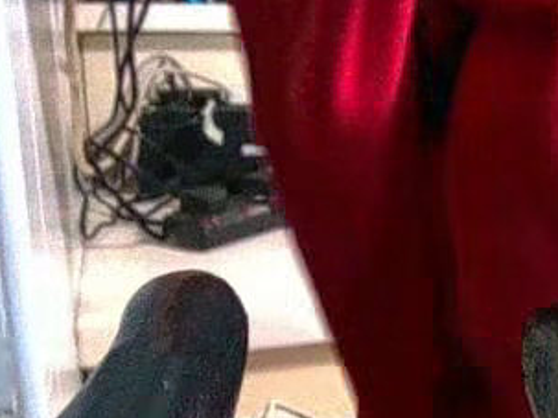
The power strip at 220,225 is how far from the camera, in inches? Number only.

29.7

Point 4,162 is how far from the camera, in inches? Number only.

10.9

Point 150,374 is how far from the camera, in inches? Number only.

2.9

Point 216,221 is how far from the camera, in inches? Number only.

30.0

